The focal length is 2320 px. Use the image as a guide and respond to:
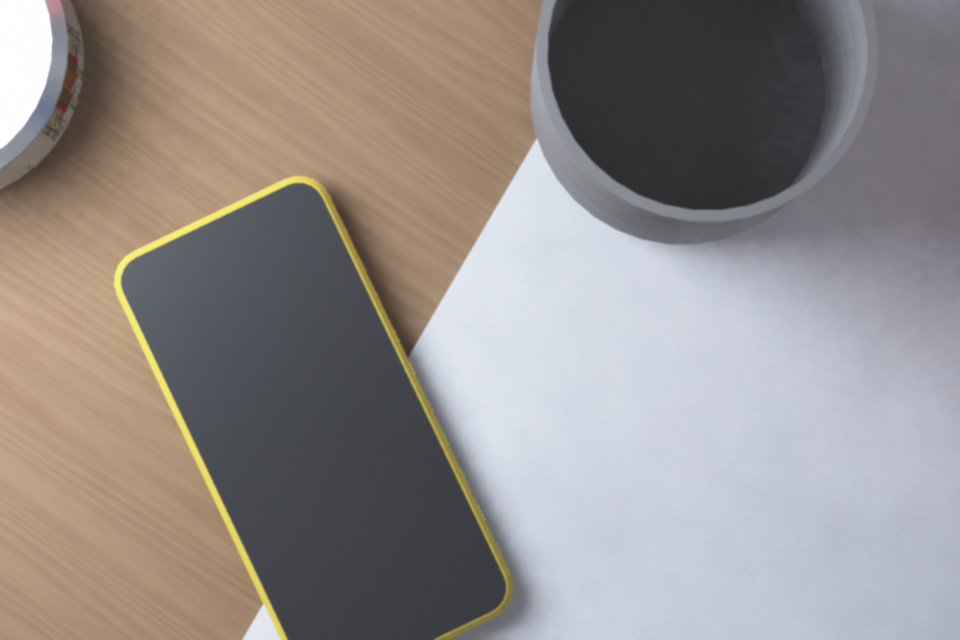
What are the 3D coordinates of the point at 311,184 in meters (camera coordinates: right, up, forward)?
(-0.050, 0.040, 0.688)

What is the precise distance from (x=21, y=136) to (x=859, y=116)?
0.778ft

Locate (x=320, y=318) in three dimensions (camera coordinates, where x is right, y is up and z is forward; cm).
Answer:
(-4.7, 0.0, 68.6)

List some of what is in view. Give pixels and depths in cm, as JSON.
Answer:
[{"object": "phone", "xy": [312, 424], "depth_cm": 68.4}]

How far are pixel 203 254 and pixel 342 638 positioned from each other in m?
0.120

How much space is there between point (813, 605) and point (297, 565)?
0.154 meters

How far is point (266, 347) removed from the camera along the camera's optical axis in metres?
0.686

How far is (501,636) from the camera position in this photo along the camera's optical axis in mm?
690

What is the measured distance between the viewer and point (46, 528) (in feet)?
2.275

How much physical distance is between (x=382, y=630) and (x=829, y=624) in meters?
0.133

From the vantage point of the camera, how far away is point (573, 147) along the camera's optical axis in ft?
2.021

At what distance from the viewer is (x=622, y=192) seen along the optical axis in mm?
615

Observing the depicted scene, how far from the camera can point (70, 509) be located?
694 mm

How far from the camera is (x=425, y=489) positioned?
684mm

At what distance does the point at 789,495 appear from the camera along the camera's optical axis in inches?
27.23
